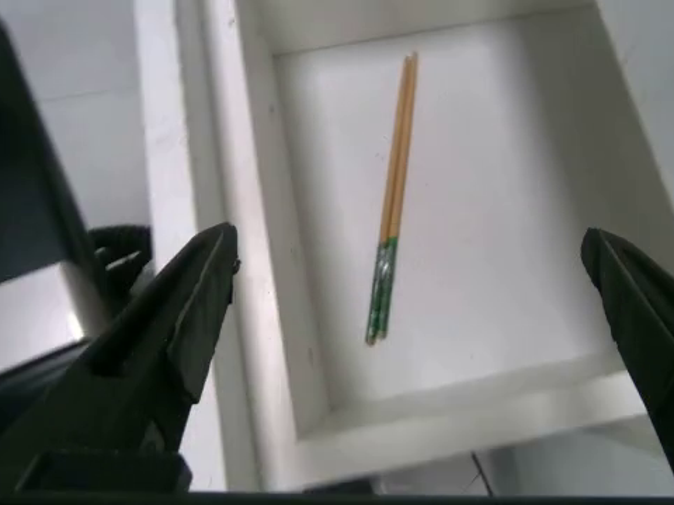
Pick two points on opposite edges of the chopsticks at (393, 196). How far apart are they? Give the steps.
Physical size ≈ 23.5 cm
Endpoints: (375, 342), (411, 55)
Size in the image = sqrt((411 - 375)^2 + (342 - 55)^2) = 289 px
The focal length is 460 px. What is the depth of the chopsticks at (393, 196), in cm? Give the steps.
Depth = focal length * physical size / size in the image = 460 * 23.5 / 289 = 37.4 cm
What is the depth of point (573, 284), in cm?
33.4
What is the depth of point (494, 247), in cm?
34.2
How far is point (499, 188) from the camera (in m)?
0.352
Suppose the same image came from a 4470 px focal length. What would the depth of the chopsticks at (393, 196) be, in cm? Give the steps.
Depth = focal length * physical size / size in the image = 4470 * 23.5 / 289 = 363.5 cm
